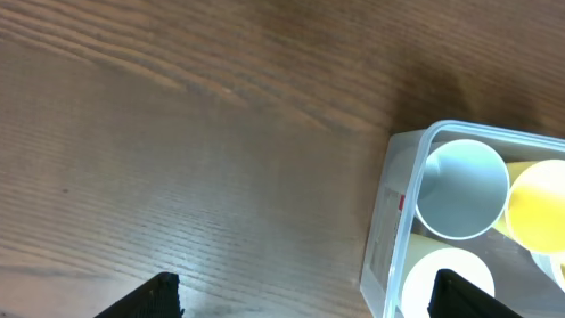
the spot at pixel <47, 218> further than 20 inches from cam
No.
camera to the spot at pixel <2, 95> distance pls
Somewhere near 321 millimetres.
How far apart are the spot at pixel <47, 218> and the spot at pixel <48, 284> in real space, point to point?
Around 60 millimetres.
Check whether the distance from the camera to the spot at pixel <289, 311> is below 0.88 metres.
Yes.
